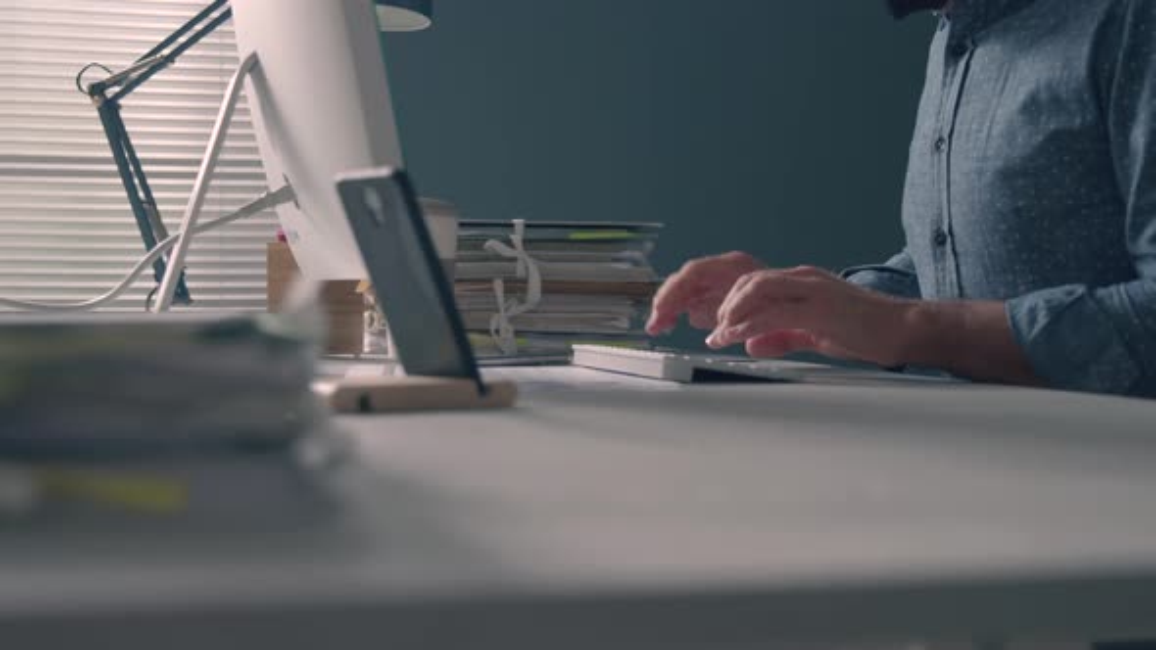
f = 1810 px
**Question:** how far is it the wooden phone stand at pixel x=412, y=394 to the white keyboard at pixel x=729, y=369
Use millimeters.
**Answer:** Roughly 352 millimeters

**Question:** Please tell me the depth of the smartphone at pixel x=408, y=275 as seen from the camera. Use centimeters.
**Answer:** Roughly 115.4 centimeters

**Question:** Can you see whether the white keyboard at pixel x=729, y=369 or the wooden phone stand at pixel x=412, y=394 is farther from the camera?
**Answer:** The white keyboard

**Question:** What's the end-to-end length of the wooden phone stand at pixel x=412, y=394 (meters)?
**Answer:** Roughly 0.128 meters

